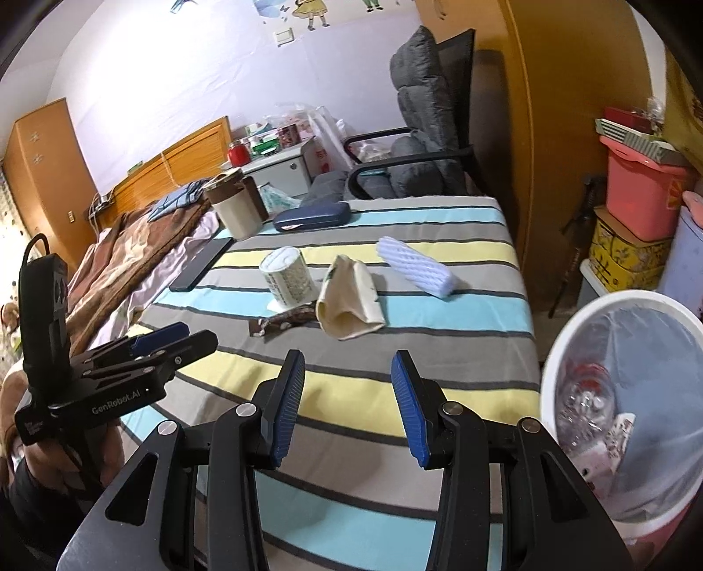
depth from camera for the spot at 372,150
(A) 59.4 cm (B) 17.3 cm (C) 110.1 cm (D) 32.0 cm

C

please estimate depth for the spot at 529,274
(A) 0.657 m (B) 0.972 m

A

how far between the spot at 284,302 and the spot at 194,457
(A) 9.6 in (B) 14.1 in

A

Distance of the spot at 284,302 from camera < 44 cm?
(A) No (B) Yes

B

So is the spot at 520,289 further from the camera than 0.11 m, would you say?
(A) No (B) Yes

B

